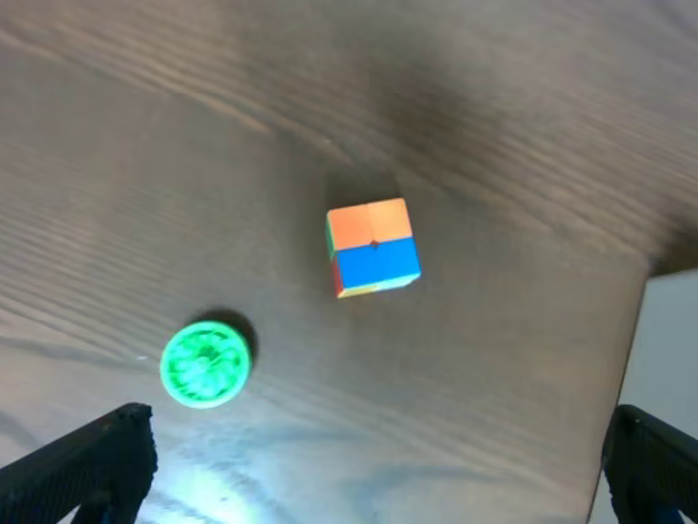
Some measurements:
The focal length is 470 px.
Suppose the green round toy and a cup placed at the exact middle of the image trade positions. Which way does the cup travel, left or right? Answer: left
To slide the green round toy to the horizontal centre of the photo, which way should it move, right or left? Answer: right
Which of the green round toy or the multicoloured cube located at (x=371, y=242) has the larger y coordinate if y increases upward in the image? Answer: the multicoloured cube
